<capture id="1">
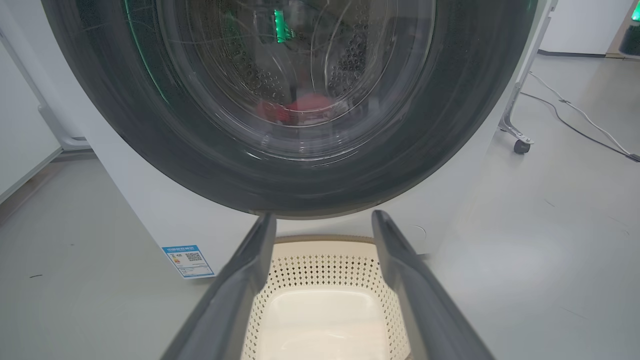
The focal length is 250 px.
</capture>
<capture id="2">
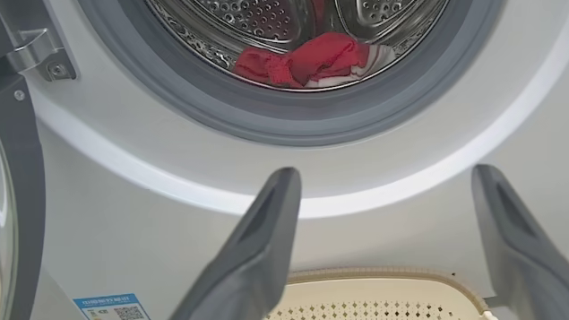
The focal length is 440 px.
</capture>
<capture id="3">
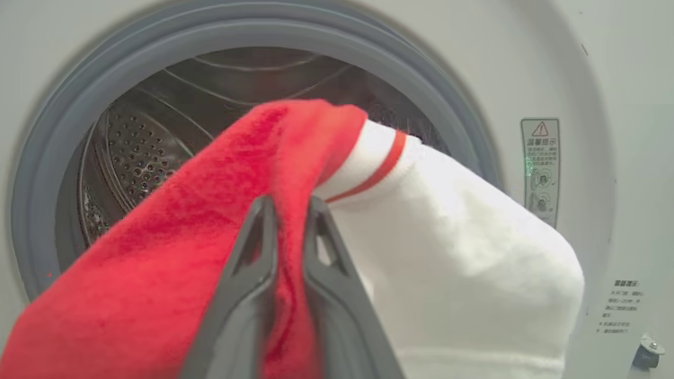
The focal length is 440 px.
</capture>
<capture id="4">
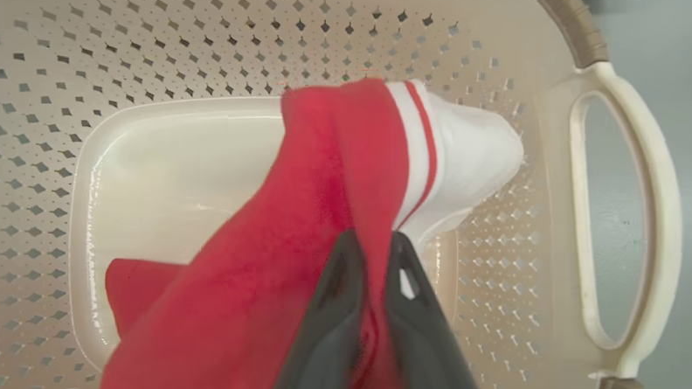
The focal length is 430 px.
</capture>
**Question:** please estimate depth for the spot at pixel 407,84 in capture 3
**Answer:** 25.1 cm

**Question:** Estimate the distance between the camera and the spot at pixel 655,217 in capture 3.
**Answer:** 30.4 cm

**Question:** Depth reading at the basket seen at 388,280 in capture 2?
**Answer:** 44.4 cm

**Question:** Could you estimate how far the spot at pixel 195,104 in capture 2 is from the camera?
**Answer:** 37.1 cm

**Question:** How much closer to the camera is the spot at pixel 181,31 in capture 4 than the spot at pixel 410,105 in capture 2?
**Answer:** 16.7 cm

